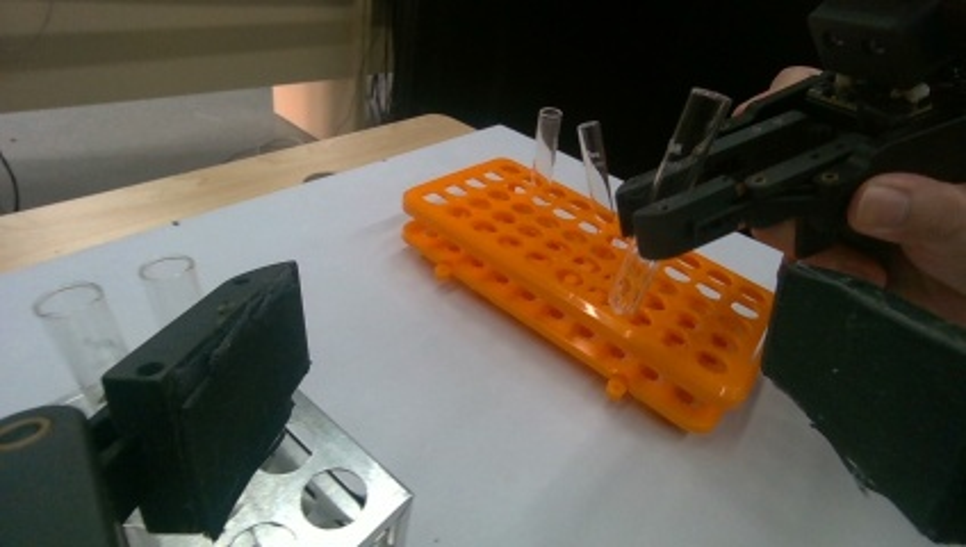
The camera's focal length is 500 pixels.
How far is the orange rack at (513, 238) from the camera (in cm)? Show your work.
Actual size ≈ 23.9 cm
Opposite edges: (405, 200), (757, 377)
Apparent size = √((757 - 405)² + (377 - 200)²) = 394 px
Distance = focal length · actual size / apparent size = 500 · 23.9 / 394 = 30.3 cm
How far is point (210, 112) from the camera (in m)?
2.083
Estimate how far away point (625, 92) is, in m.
1.122
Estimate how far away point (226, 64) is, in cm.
145.1
